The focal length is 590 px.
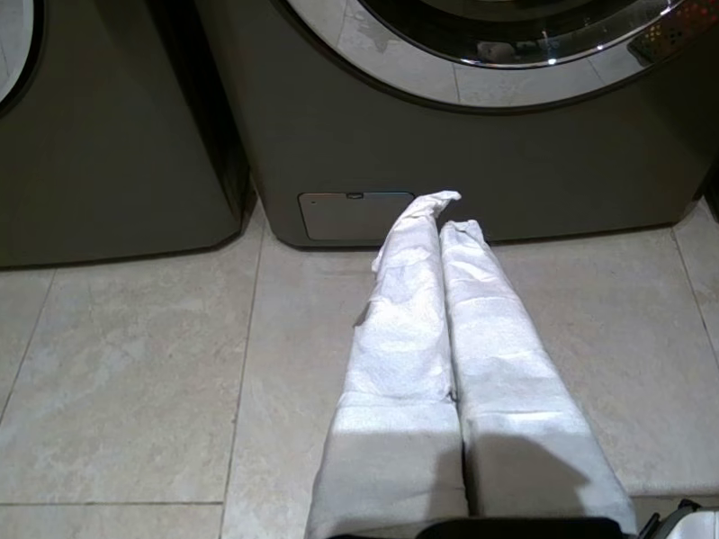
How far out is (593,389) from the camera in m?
0.802

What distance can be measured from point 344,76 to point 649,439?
1.982 feet

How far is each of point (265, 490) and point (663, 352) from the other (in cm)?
58.3

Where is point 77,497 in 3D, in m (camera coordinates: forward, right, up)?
(0.778, -0.366, -0.296)

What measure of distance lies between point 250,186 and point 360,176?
310mm

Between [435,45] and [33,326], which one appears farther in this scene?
[33,326]

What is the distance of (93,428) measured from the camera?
82.7 cm

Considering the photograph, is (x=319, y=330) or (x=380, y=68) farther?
(x=319, y=330)

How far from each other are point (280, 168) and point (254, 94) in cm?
12.6

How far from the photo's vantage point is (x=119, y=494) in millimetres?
775

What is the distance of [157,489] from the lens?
0.775m

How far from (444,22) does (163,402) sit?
0.623 meters

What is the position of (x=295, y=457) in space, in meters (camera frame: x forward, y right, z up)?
(0.784, -0.084, -0.249)

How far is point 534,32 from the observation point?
0.639 metres

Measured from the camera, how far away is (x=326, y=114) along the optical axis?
2.319ft

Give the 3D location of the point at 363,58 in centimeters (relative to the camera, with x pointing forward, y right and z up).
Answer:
(62.7, 0.4, 22.8)

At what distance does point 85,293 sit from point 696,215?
3.290 feet

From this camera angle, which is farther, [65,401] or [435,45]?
[65,401]

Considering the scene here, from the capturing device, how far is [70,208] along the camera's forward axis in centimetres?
85.3

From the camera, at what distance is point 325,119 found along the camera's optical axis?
713 mm

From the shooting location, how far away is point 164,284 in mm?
950
